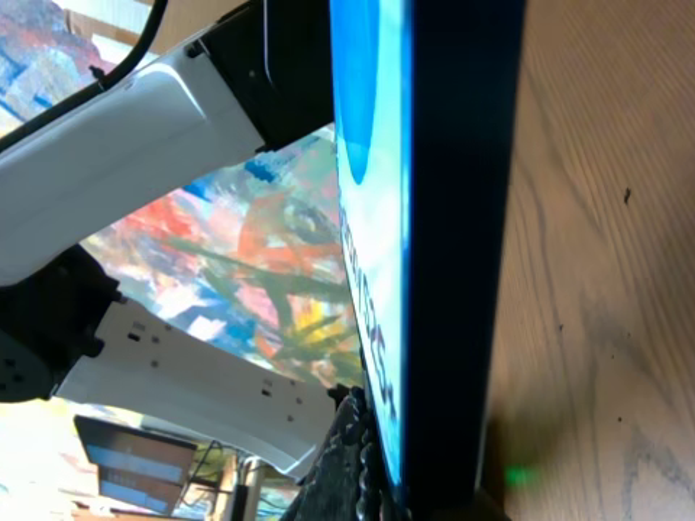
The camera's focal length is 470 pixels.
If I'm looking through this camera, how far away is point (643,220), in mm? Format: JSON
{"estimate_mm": 337}
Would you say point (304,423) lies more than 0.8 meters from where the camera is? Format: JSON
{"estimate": false}
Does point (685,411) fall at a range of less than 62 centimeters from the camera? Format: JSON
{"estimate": true}
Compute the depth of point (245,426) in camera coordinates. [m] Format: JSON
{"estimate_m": 0.353}
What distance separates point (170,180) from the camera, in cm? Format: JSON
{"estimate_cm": 24.0}
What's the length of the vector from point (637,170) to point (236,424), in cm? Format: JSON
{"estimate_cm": 36.4}
